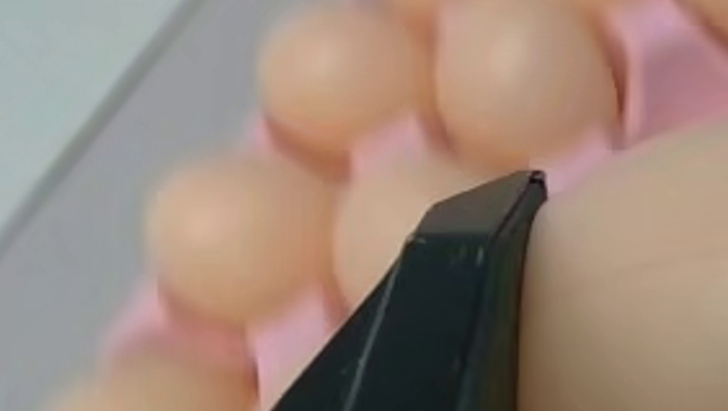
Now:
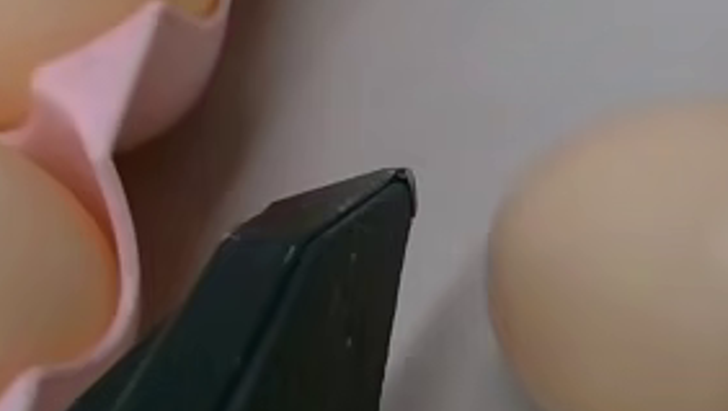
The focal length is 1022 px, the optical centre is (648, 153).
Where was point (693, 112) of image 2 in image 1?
out of view
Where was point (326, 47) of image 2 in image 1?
out of view
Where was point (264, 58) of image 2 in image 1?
out of view
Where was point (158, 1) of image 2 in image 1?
out of view
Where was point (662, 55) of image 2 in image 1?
out of view
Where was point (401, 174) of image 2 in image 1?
on the gripper
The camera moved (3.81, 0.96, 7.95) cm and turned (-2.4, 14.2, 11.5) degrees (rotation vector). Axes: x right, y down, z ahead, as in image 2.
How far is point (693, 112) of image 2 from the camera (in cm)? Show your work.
Same point in image 1: out of view, so can't triangulate
Depth ≈ 9.8 cm
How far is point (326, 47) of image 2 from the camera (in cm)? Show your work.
Same point in image 1: out of view, so can't triangulate
Depth ≈ 14.9 cm
